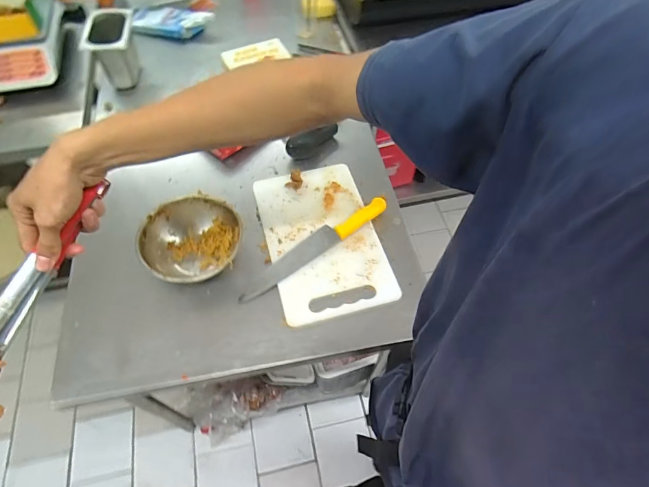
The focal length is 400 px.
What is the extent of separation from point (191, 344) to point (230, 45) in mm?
1036

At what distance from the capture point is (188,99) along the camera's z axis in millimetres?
379

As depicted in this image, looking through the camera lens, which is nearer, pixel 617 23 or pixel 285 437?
pixel 617 23

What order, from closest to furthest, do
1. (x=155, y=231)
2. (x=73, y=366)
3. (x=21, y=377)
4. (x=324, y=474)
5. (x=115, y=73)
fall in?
(x=73, y=366) < (x=155, y=231) < (x=115, y=73) < (x=324, y=474) < (x=21, y=377)

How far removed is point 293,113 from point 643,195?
0.294 m

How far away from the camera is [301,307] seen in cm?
76.7

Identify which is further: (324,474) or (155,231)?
(324,474)

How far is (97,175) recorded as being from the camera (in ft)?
1.400

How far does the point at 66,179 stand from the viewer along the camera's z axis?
1.291 feet

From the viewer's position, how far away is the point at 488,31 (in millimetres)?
270

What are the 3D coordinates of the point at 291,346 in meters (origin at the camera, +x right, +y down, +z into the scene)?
(-0.062, 0.190, 0.733)

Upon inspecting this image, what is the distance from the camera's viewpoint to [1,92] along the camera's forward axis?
3.530ft

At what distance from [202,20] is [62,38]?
1.329ft

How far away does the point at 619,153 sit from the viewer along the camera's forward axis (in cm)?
20.4

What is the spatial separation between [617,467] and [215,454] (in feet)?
4.827

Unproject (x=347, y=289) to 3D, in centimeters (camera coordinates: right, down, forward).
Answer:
(4.6, 9.3, 79.1)

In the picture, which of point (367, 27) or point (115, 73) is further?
point (367, 27)

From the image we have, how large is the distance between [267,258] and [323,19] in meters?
0.943

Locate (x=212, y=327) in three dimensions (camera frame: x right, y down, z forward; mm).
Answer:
(-212, 157, 745)

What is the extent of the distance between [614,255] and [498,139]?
116mm

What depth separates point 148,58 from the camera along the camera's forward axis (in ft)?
3.932

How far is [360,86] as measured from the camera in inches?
13.28

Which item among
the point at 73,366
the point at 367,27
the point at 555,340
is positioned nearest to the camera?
the point at 555,340
